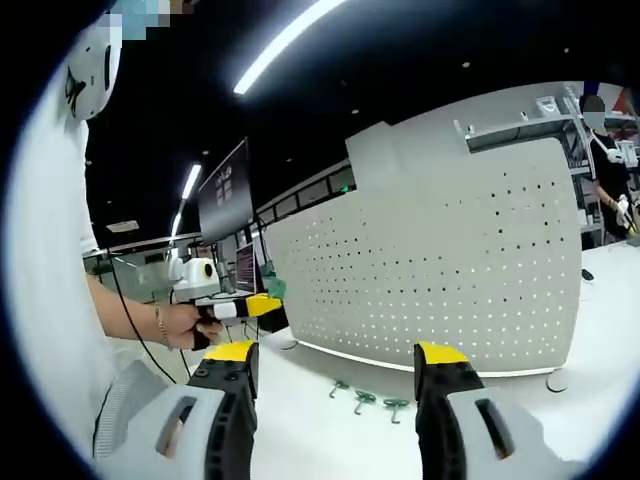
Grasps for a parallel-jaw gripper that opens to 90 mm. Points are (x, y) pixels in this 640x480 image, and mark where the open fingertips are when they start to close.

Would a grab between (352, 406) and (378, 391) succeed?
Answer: Yes

